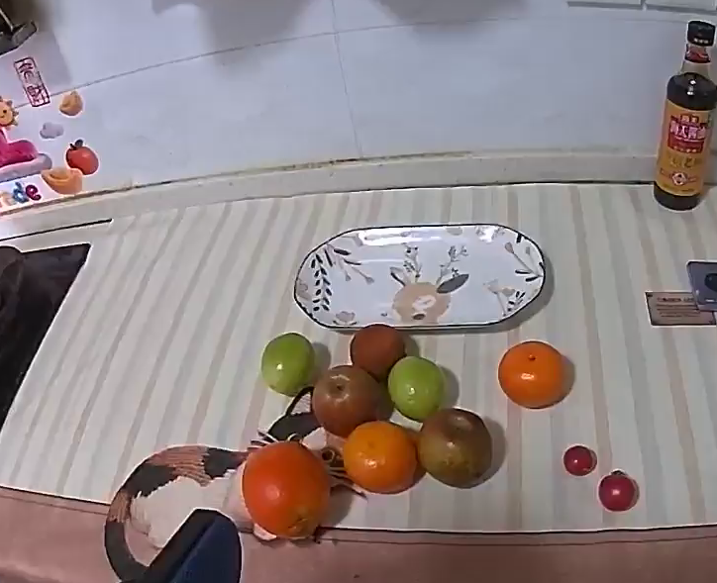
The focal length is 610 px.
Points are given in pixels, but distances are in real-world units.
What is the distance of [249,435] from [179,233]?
1.231 feet

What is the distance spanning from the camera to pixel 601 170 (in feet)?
2.43

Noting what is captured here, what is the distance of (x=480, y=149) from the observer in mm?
770

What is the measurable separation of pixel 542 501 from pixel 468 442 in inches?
3.26

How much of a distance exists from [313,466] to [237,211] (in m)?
0.47

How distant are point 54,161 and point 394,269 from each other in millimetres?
595

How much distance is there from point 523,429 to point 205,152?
0.58 m

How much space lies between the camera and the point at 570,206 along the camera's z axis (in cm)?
72.9

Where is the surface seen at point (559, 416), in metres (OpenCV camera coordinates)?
(0.182, 0.114, 0.530)

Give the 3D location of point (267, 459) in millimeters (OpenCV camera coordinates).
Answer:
(-79, 137, 494)

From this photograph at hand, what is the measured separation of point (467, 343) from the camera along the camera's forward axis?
612 millimetres

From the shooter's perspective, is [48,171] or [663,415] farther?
[48,171]

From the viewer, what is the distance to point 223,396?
63.3cm

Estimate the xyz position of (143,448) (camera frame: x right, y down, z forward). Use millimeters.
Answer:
(-234, 159, 609)

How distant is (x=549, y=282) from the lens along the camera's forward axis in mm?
648

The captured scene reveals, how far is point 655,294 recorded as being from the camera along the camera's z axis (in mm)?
606

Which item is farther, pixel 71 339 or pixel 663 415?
pixel 71 339

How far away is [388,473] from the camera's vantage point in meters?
0.49

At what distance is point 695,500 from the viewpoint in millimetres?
439

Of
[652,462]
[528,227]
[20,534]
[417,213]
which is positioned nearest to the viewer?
[652,462]

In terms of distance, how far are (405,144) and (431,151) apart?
36mm

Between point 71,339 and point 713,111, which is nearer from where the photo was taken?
point 713,111

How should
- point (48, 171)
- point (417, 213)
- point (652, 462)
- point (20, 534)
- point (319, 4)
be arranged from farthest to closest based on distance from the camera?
point (48, 171) > point (417, 213) > point (319, 4) > point (20, 534) > point (652, 462)
